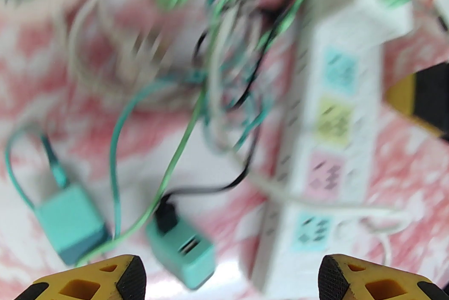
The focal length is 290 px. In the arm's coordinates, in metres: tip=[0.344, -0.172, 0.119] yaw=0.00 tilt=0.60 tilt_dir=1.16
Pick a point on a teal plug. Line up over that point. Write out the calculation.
Teal plug: pixel (184, 250)
Going straight down, the gripper lands at: (181, 215)
Offset right in the image ≈ -0.001 m
Offset up in the image ≈ -0.018 m
Image right, in the arm's axes = (cos(yaw), sin(yaw)) = (cos(0.00), sin(0.00)) = (1.000, 0.000)
Image up, in the arm's axes = (-sin(yaw), cos(yaw)) = (0.000, 1.000)
Move = offset right * image right + offset up * image up = -0.001 * (1.000, 0.000) + (-0.018) * (0.000, 1.000) = (-0.001, -0.018) m
Goal = tip + move = (0.344, -0.172) + (-0.001, -0.018) = (0.343, -0.190) m
Distance to move = sqrt((-0.001)^2 + (-0.018)^2) = 0.018 m
Lined up before the move (within 0.02 m)? 0.018 < 0.02, so yes
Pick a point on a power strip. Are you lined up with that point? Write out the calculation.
Power strip: pixel (334, 96)
Going straight down, the gripper lands at: (181, 215)
Offset right in the image ≈ 0.116 m
Offset up in the image ≈ 0.079 m
Image right, in the arm's axes = (cos(yaw), sin(yaw)) = (cos(0.00), sin(0.00)) = (1.000, 0.000)
Image up, in the arm's axes = (-sin(yaw), cos(yaw)) = (0.000, 1.000)
Move = offset right * image right + offset up * image up = 0.116 * (1.000, 0.000) + 0.079 * (0.000, 1.000) = (0.116, 0.079) m
Goal = tip + move = (0.344, -0.172) + (0.116, 0.079) = (0.460, -0.093) m
Distance to move = sqrt(0.116^2 + 0.079^2) = 0.140 m
Lined up (within 0.02 m)? 0.140 >= 0.02, so no
